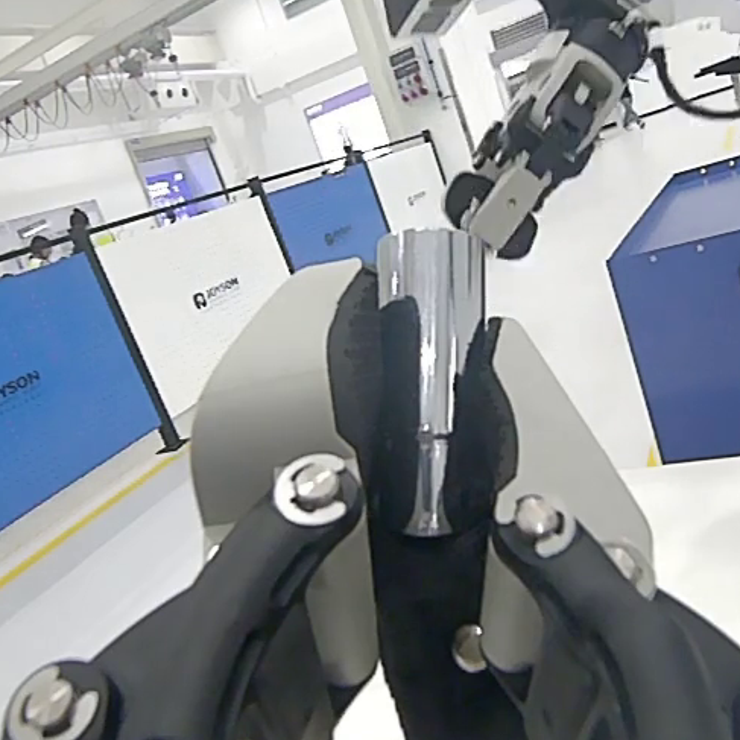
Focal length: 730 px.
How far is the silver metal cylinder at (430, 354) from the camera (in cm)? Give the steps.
Actual span ~ 5.0 cm
Edge pixels: (430, 230), (430, 535)
Apparent span = 535 - 230 = 305 px
Distance from the camera = focal length * actual span / apparent span = 730 * 5.0 / 305 = 12.0 cm
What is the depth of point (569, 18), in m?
0.413
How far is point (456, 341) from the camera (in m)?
0.118
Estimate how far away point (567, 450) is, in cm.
10.3
